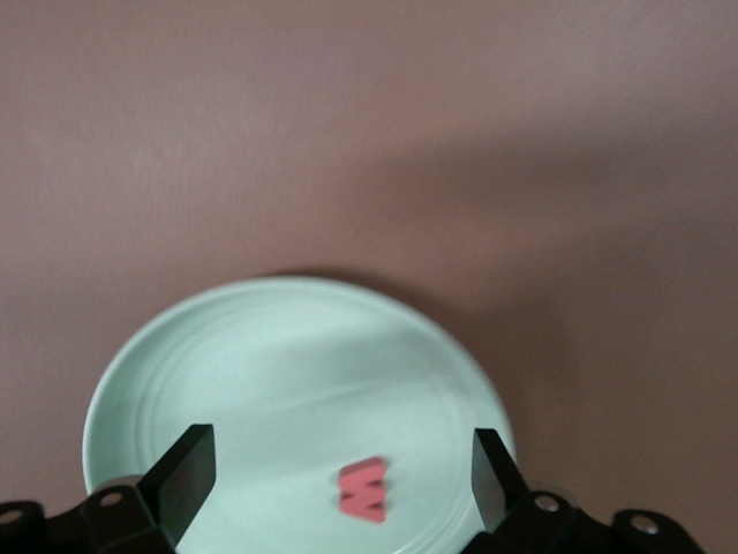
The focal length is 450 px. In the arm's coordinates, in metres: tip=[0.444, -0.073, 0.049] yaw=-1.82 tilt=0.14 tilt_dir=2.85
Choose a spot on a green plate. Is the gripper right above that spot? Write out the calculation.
Green plate: pixel (316, 375)
Where the gripper would land: (351, 384)
Gap right in the image ≈ -0.017 m
Gap up in the image ≈ 0.004 m
Image right, in the arm's axes = (cos(yaw), sin(yaw)) = (cos(-1.82), sin(-1.82)) = (-0.247, -0.969)
Image up, in the arm's axes = (-sin(yaw), cos(yaw)) = (0.969, -0.247)
Move = gap right × image right + gap up × image up = -0.017 × (-0.247, -0.969) + 0.004 × (0.969, -0.247) = (0.008, 0.015) m
Goal = tip + move = (0.444, -0.073) + (0.008, 0.015) = (0.452, -0.058) m
Length of the move = √(0.008² + 0.015²) = 0.017 m
Lined up (within 0.02 m)? 0.017 < 0.02, so yes
